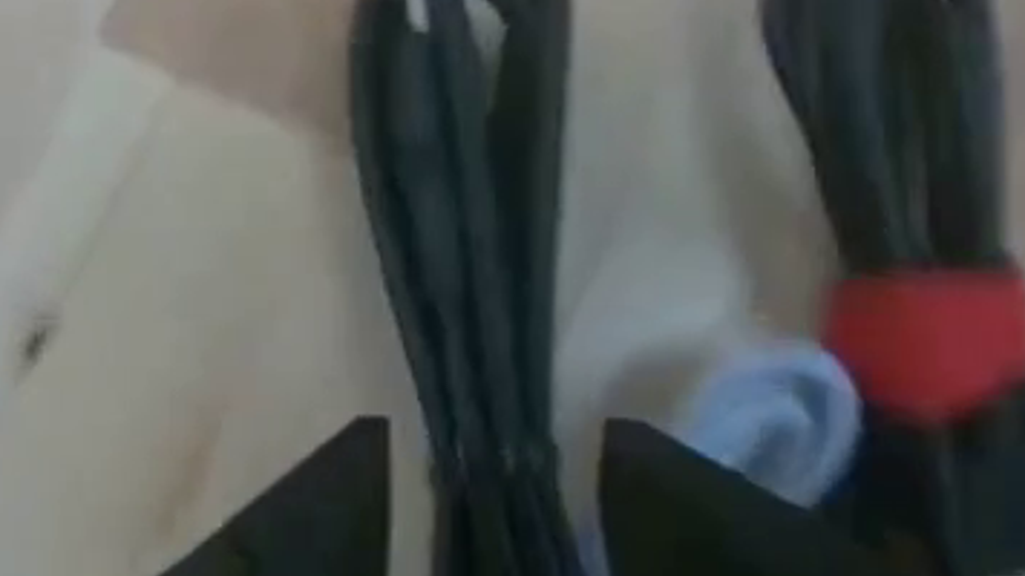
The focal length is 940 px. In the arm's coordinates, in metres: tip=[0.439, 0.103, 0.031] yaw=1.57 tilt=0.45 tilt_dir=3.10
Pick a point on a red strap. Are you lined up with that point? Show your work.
Red strap: pixel (925, 329)
Spot straight below the gripper: (487, 444)
Gap right in the picture: about 0.060 m
Gap up in the picture: about 0.016 m
Picture right, in the arm's axes = (cos(yaw), sin(yaw)) = (cos(1.57), sin(1.57)) = (0.001, 1.000)
Picture up, in the arm's axes = (-sin(yaw), cos(yaw)) = (-1.000, 0.001)
Move = gap right * picture right + gap up * picture up = 0.060 * (0.001, 1.000) + 0.016 * (-1.000, 0.001) = (-0.016, 0.060) m
Goal = tip + move = (0.439, 0.103) + (-0.016, 0.060) = (0.423, 0.163) m
Distance to move = sqrt((-0.016)^2 + 0.060^2) = 0.062 m
Lined up (within 0.02 m)? 0.062 >= 0.02, so no
